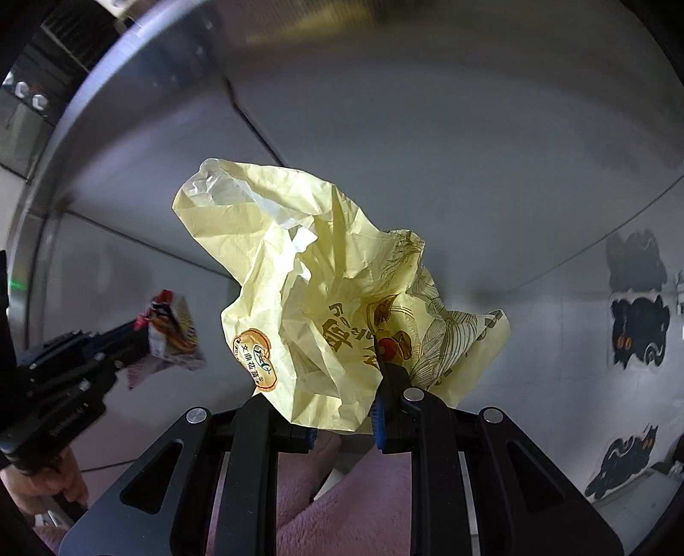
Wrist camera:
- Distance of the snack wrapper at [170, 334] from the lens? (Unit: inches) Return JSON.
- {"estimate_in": 5}
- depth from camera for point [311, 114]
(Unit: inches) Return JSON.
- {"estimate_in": 5}
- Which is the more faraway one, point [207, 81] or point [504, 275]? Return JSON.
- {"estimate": "point [504, 275]"}
